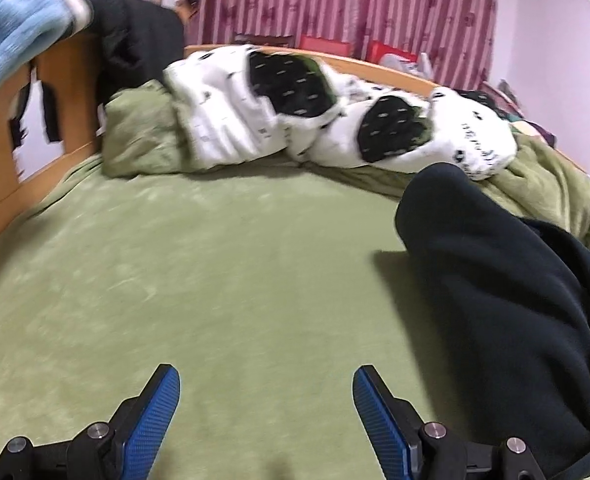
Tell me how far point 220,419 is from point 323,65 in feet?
2.067

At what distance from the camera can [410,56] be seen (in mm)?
1681

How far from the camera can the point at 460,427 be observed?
205 millimetres

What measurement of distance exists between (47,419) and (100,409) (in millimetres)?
51

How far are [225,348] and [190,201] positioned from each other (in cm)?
28.0

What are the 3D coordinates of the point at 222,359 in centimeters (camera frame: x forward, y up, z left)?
(23.3, -9.8, 5.9)

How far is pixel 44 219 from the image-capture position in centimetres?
35.9

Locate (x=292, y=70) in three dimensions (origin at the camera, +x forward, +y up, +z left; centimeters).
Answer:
(48.4, 30.5, -0.2)

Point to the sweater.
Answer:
(518,304)

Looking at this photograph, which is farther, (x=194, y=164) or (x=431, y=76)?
(x=431, y=76)

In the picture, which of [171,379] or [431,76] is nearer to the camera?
[171,379]

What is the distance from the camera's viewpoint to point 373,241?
43.3 cm

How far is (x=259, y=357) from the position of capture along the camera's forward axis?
0.241m

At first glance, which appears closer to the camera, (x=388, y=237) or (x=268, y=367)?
(x=268, y=367)

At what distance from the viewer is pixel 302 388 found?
0.223 m

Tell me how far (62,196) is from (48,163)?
3.43 inches

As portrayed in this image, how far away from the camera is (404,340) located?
283 millimetres

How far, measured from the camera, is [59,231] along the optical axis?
34.3cm
